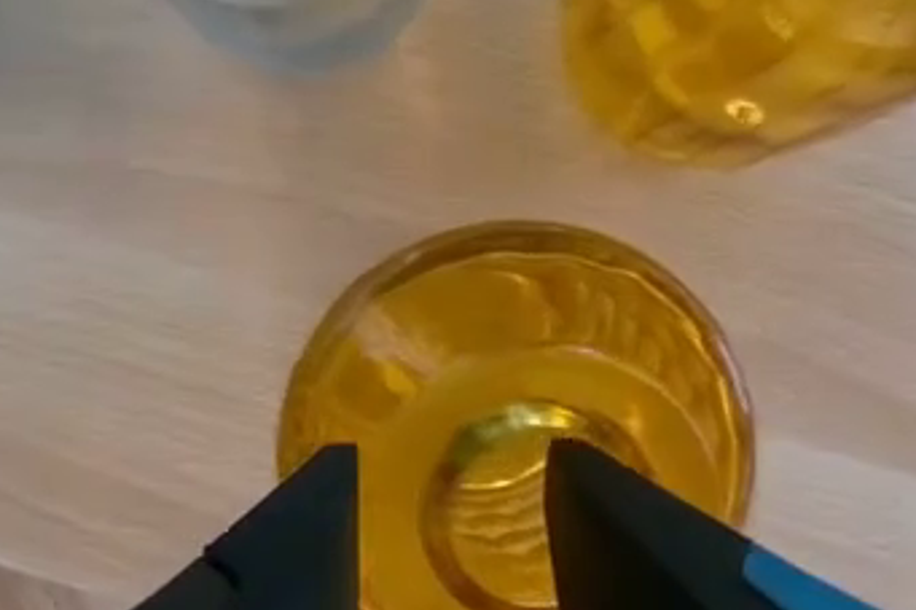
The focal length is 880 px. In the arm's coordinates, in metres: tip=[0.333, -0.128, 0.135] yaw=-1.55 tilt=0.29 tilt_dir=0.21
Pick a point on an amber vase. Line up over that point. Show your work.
Amber vase: pixel (517, 442)
Where the gripper would land: (457, 468)
Error right in the picture ≈ 0.007 m
Error up in the picture ≈ 0.003 m
Picture right, in the arm's axes = (cos(yaw), sin(yaw)) = (cos(-1.55), sin(-1.55)) = (0.021, -1.000)
Picture up, in the arm's axes = (-sin(yaw), cos(yaw)) = (1.000, 0.021)
Move = error right · picture right + error up · picture up = 0.007 · (0.021, -1.000) + 0.003 · (1.000, 0.021) = (0.003, -0.007) m
New position = tip + move = (0.333, -0.128) + (0.003, -0.007) = (0.336, -0.135) m
Distance to move = √(0.003² + (-0.007)²) = 0.008 m
Lined up before moving (within 0.02 m)? 0.008 < 0.02, so yes
